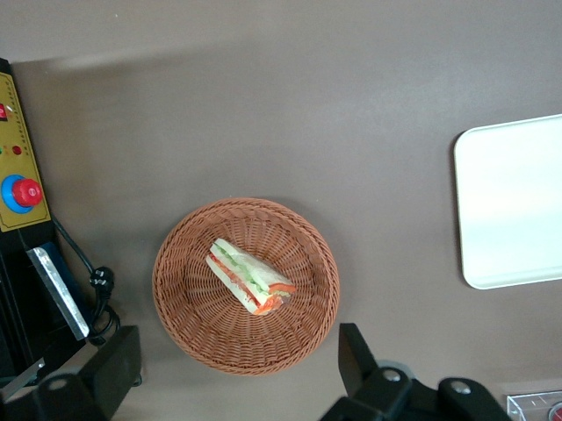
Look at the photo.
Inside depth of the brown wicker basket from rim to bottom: 5.0 cm
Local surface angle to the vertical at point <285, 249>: 89°
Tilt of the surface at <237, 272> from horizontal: 46°
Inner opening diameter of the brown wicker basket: 25.8 cm
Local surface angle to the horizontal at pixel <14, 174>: 90°
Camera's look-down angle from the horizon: 81°
